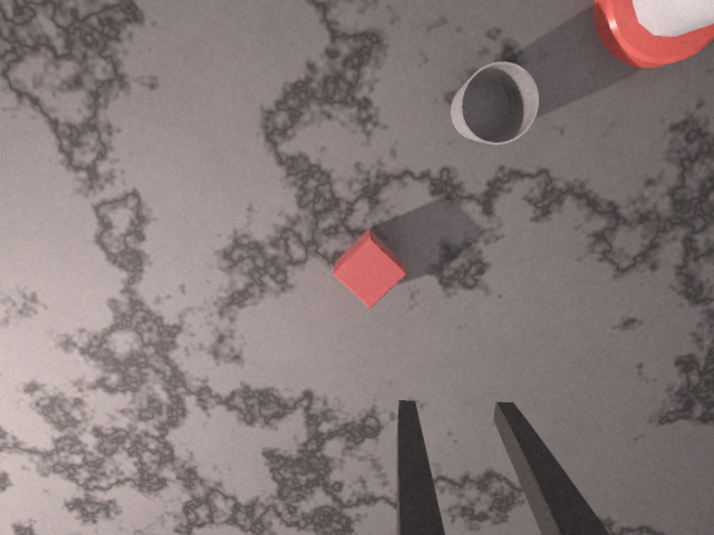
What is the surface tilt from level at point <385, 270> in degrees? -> about 0°
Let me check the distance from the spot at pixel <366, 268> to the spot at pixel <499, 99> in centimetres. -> about 16.2 centimetres
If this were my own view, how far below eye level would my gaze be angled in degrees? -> about 76°
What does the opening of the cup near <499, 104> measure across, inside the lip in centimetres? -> about 5.0 centimetres
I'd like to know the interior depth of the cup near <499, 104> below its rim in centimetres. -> about 4.6 centimetres
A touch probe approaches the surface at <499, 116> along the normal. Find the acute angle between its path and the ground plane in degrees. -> about 90°
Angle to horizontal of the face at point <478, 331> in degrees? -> about 0°
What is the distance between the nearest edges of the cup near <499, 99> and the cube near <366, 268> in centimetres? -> about 9.9 centimetres
